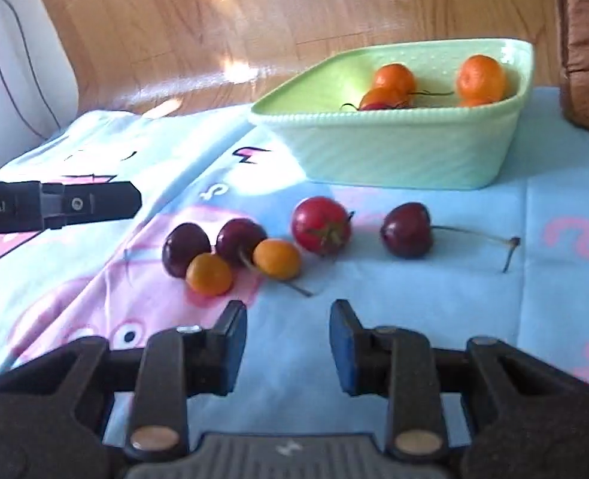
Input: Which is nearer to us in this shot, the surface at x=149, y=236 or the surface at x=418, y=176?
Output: Should be the surface at x=418, y=176.
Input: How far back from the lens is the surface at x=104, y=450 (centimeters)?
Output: The depth is 5 centimeters.
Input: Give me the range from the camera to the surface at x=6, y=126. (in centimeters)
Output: 68 centimeters, roughly.
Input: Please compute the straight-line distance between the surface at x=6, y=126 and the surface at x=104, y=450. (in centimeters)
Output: It's about 84 centimeters.
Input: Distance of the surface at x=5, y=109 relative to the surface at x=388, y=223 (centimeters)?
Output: approx 78 centimeters
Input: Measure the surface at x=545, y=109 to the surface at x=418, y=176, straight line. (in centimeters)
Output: Roughly 15 centimeters in a straight line.
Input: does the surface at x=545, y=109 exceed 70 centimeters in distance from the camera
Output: No.
